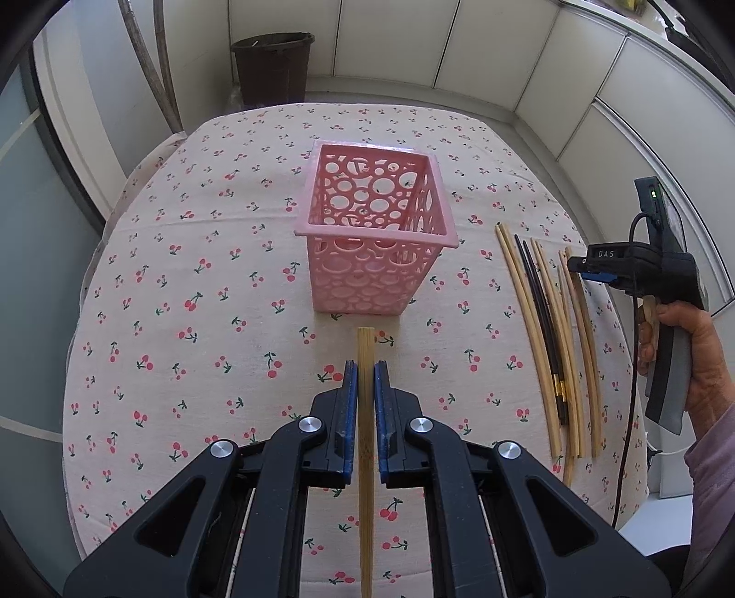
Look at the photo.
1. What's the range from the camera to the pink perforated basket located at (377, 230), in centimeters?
Roughly 12.6 cm from the viewpoint.
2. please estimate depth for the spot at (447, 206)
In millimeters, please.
About 142 mm.
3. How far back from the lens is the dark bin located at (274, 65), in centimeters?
That's 56.2 cm.
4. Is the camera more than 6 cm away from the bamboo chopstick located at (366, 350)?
Yes
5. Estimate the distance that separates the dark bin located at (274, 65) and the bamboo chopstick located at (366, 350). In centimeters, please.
About 85.7 cm apart.
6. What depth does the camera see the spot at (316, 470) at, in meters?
It's roughly 0.064 m from the lens.
